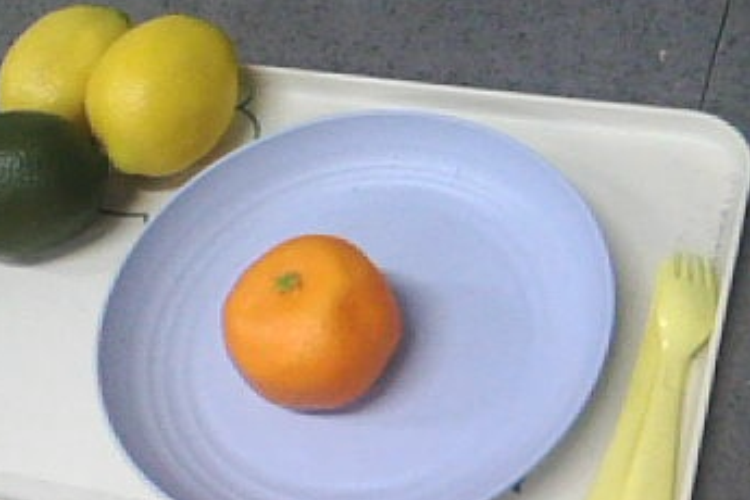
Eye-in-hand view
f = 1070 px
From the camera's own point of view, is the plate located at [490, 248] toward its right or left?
Right
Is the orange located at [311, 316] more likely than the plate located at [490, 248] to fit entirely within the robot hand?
Yes
